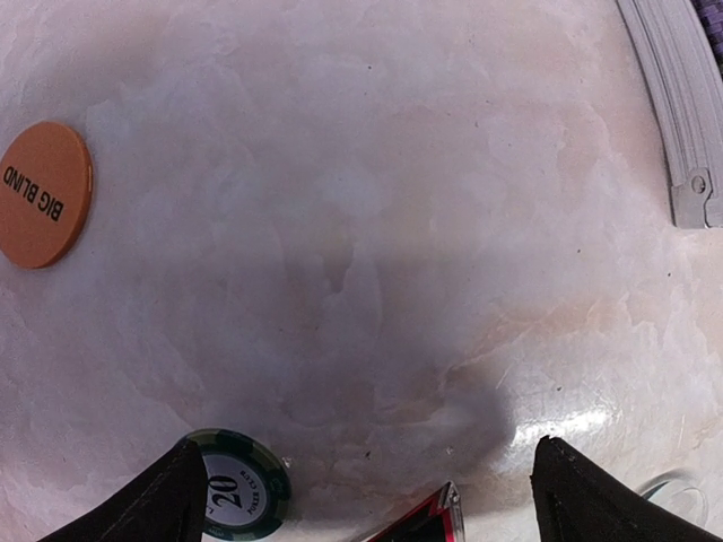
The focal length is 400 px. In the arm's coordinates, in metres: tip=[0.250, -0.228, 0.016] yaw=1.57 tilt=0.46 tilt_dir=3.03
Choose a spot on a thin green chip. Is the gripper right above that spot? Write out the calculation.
Thin green chip: pixel (250, 488)
Going straight down, the gripper lands at: (365, 451)
Error right in the picture ~ -0.034 m
Error up in the picture ~ -0.012 m
Picture right, in the arm's axes = (cos(yaw), sin(yaw)) = (cos(1.57), sin(1.57)) = (0.001, 1.000)
Picture up, in the arm's axes = (-sin(yaw), cos(yaw)) = (-1.000, 0.001)
Move = error right * picture right + error up * picture up = -0.034 * (0.001, 1.000) + (-0.012) * (-1.000, 0.001) = (0.012, -0.034) m
New position = tip + move = (0.250, -0.228) + (0.012, -0.034) = (0.262, -0.262) m
Distance to move = sqrt(0.012**2 + (-0.034)**2) = 0.036 m
Lined up (within 0.02 m)? 0.036 >= 0.02, so no
